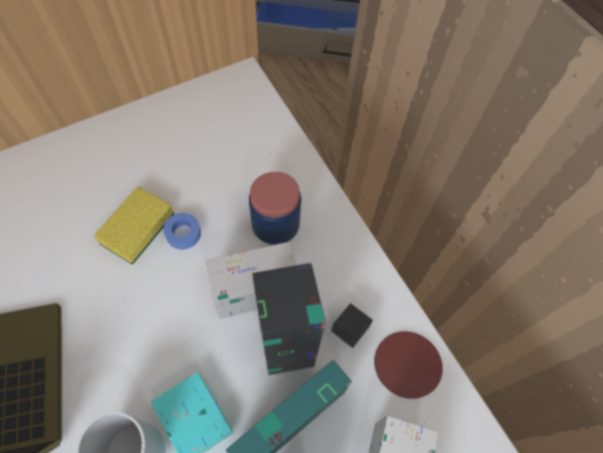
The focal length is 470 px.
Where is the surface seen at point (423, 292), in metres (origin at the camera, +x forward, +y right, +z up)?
(1.303, 0.328, -0.180)

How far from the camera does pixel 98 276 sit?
28.68 inches

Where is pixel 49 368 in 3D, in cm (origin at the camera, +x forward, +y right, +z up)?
(64.4, -36.1, -20.4)

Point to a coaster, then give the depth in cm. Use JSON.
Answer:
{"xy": [408, 364], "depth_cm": 67.6}

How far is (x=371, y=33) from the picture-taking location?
3.401 ft

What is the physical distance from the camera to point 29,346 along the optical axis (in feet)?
2.16

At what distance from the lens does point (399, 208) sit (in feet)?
4.06

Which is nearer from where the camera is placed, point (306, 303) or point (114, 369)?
point (306, 303)

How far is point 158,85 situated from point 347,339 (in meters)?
0.59

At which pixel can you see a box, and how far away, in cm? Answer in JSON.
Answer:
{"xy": [191, 418], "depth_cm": 60.2}

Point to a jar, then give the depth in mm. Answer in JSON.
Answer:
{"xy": [275, 207], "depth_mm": 683}

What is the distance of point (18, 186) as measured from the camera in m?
0.81

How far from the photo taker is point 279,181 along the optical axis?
705mm

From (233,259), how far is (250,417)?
0.22m

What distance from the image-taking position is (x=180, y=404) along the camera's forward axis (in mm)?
610

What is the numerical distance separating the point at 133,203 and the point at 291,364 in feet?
1.21

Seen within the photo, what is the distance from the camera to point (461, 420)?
0.65 meters

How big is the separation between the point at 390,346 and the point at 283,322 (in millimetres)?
259
